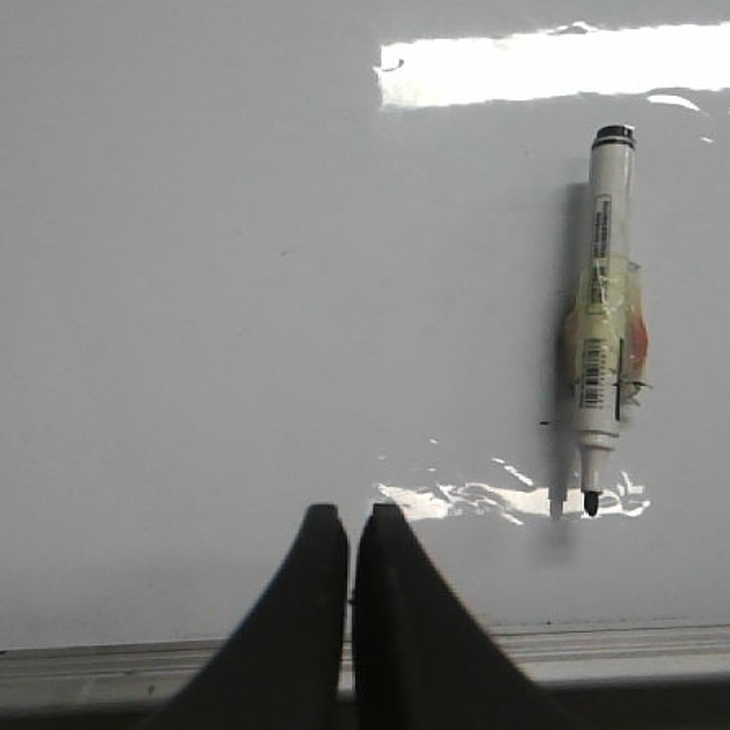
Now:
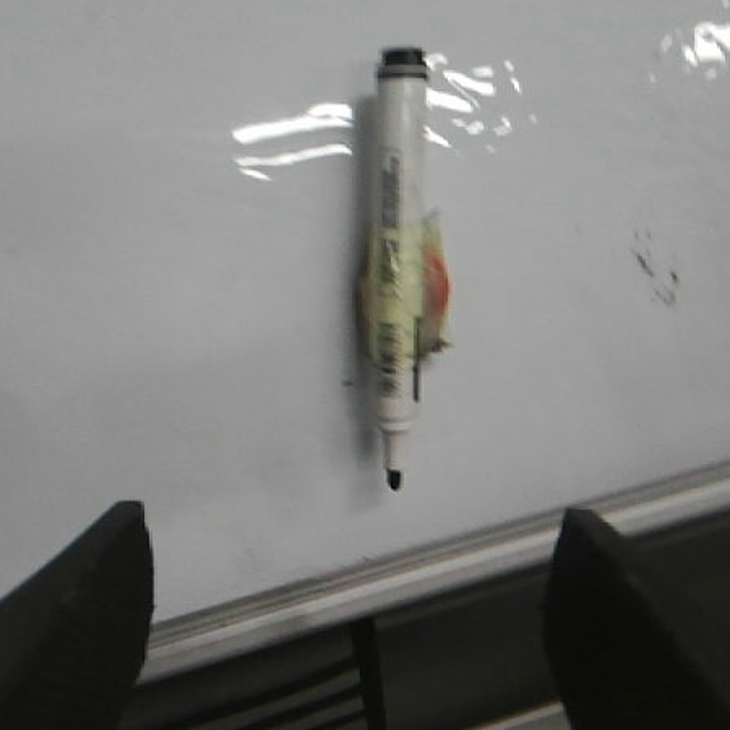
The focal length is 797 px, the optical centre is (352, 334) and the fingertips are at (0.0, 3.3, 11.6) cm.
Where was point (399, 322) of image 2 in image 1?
[605, 338]
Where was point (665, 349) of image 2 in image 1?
out of view
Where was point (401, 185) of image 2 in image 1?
[610, 222]
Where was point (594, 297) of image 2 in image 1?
out of view
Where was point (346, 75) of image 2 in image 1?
[560, 167]
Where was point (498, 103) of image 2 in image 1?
[690, 206]
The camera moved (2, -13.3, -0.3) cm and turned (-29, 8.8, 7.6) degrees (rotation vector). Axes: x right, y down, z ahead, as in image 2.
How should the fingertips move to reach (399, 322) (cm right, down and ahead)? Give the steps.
Same point in image 1: (605, 338)
Lens distortion: small
With the camera's turn undone = (605, 338) rotated by (29, -8.8, -7.6) degrees = (469, -125)
Shift in y = -125 - 322 = -447 px
Pixels from centre = -125 - 334 = -459 px
Depth = (focal length × move down - pixels from centre × move ahead) / shift = (797 × (-13.3) - (-459) × (-0.3)) / (-447) = (-10600.1 - 137.7) / (-447) = -10737.8 / (-447) = 24.0 cm
Right of the camera = (x - centre x) × depth / focal length = (399 - 352) × 24.0 / 797 = 1.4 cm
Down from the camera = (y - centre y) × depth / focal length = (322 - 334) × 24.0 / 797 = -0.4 cm
From the fingertips = (right, down, depth) - fingertips = (1.4, -0.4, 24.0) - (0.0, 3.3, 11.6) = (1.4, -3.7, 12.4) cm
Between the fingers? no
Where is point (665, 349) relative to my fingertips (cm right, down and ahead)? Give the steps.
Same point in image 1: out of view, so can't triangulate
Depth by eye ≈ 28.8 cm
Right of the camera = (x - centre x) × depth / focal length = (665 - 352) × 28.8 / 797 = 11.3 cm
Down from the camera = (y - centre y) × depth / focal length = (349 - 334) × 28.8 / 797 = 0.5 cm
From the fingertips = (right, down, depth) - fingertips = (11.3, 0.5, 28.8) - (0.0, 3.3, 11.6) = (11.3, -2.8, 17.2) cm
Between the fingers? no
